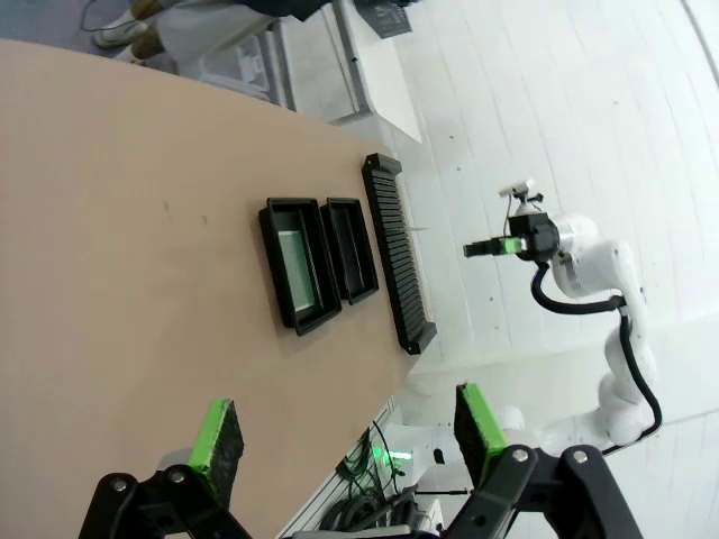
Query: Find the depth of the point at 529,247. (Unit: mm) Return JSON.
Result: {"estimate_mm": 682}
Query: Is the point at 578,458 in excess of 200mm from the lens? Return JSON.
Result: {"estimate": false}
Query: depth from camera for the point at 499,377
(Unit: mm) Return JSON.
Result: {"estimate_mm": 2016}
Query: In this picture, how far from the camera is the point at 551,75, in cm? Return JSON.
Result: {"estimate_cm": 177.2}
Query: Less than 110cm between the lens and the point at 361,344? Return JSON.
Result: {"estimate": true}
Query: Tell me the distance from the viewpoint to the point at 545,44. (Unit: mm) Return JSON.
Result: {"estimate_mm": 1750}
